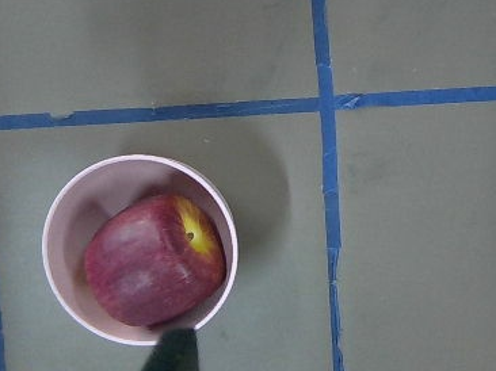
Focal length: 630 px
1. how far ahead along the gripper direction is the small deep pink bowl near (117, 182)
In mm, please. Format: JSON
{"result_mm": 251}
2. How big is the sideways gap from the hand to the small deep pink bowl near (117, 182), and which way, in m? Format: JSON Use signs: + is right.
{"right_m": -0.160}
